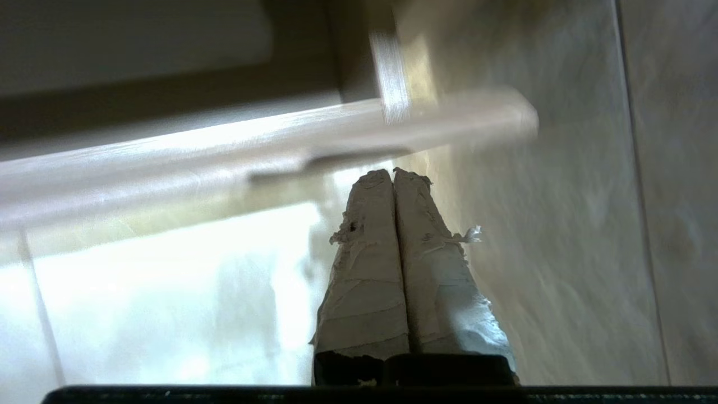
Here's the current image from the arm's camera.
pixel (505, 288) z-depth: 321 millimetres
pixel (679, 284)-pixel (491, 212) closer to camera: pixel (679, 284)
pixel (686, 373) depth from viewpoint: 181 millimetres
real distance pixel (679, 284) to pixel (667, 202): 41 millimetres
camera-to-pixel (667, 202) distance: 170 millimetres
